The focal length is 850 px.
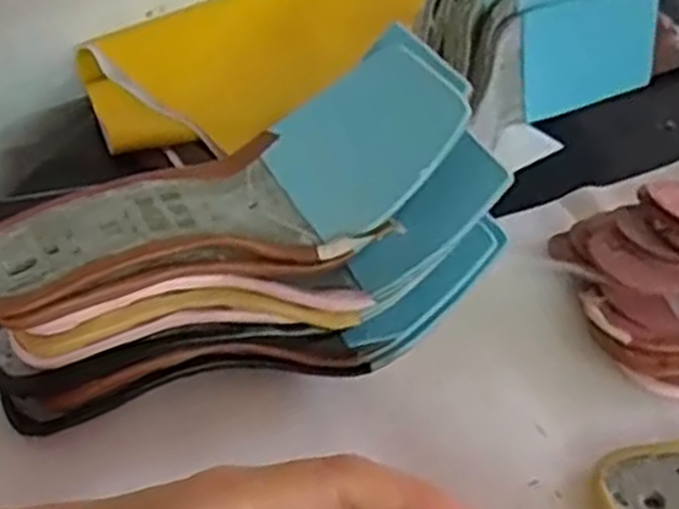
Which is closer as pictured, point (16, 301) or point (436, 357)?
point (16, 301)

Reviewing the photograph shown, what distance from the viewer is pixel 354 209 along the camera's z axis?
384 mm

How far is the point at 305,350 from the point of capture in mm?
406

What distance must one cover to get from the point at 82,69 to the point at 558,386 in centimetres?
37.7

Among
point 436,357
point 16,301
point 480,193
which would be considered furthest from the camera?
point 436,357

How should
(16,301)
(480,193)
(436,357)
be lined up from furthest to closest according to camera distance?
(436,357) → (480,193) → (16,301)

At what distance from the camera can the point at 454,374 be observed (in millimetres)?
439

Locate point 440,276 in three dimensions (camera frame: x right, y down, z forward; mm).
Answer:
(42, 10, 388)

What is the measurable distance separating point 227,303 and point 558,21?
0.305m

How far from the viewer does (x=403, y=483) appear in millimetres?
229

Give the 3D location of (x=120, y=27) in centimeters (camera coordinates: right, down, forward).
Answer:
(-15.8, -16.4, 61.2)

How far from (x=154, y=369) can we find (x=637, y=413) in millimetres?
234

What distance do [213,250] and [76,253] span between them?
59 millimetres

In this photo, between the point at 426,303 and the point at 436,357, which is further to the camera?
the point at 436,357

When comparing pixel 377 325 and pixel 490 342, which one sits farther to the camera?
pixel 490 342

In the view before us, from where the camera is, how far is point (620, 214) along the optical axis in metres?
0.500

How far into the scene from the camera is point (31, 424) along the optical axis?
1.206 ft

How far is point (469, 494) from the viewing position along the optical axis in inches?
15.65

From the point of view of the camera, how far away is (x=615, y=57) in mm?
597

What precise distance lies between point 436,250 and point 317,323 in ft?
0.206

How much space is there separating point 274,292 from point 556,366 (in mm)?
157

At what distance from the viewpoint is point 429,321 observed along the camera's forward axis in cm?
40.3

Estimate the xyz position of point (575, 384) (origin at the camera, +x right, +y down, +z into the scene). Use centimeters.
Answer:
(11.3, 6.6, 44.9)
